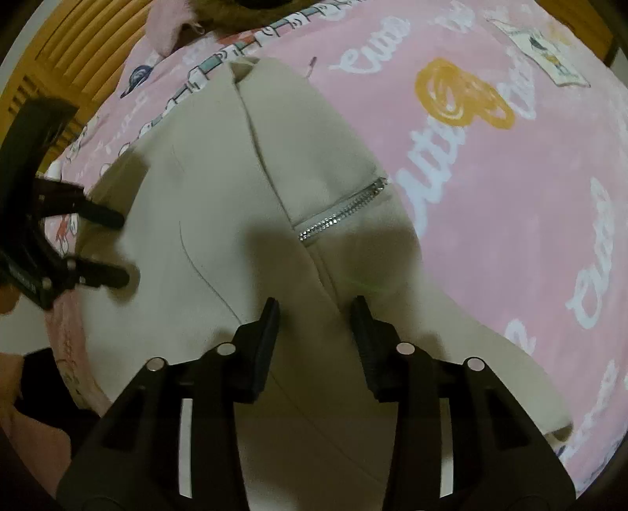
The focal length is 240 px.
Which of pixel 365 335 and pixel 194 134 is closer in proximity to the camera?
pixel 365 335

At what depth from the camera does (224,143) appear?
0.530ft

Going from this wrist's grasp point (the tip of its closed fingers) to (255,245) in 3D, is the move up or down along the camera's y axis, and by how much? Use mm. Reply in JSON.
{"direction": "up", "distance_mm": 37}

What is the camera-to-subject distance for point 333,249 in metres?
0.14

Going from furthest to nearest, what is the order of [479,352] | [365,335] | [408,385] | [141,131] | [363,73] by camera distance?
[141,131], [363,73], [479,352], [365,335], [408,385]

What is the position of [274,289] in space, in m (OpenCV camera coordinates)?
(-0.023, 0.024, 0.134)

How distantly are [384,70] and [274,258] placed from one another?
0.23 m

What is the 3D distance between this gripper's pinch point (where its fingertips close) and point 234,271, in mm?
56

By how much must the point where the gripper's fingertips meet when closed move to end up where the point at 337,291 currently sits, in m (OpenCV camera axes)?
(0.011, -0.011, 0.004)

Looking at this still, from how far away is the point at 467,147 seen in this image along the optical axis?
16.0 centimetres

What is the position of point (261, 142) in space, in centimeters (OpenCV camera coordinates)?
(-3.8, -7.3, 15.7)

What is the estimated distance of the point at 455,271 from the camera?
0.463 feet

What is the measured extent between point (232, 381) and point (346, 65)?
29.7cm

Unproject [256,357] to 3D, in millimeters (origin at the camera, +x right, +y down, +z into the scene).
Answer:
(-20, 38, 74)

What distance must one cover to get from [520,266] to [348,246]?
130 mm

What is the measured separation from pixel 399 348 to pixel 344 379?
0.172 ft

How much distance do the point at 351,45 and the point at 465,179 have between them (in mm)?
224

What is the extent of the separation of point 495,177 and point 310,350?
18.5cm

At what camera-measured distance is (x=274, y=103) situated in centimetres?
16.2

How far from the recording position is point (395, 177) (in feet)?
0.55

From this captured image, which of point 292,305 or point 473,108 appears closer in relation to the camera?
point 292,305

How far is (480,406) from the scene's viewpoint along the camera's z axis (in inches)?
1.87

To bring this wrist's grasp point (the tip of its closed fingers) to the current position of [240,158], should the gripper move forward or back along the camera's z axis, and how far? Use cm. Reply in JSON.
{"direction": "forward", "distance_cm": 2.5}

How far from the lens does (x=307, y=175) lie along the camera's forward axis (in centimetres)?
14.7

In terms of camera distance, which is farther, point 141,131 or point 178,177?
point 141,131

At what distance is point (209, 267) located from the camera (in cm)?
14.8

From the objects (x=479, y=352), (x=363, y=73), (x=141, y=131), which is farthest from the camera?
(x=141, y=131)
